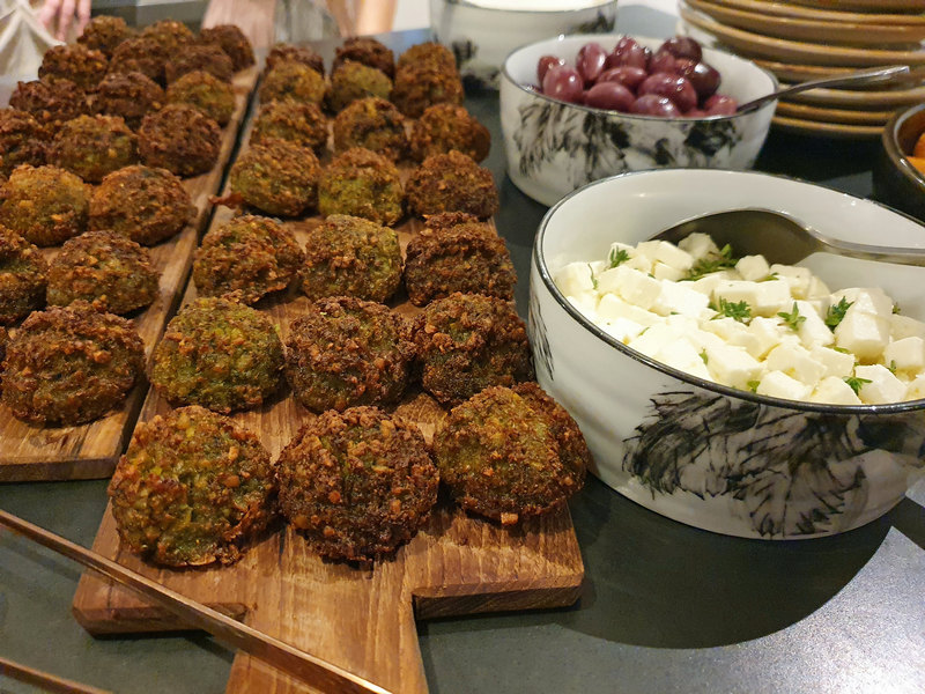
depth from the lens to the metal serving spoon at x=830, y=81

Estimated at 0.533 m.

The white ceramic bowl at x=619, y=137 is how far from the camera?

It's 0.501 m away.

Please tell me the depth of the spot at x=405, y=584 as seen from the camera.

Estimated at 0.361 m.

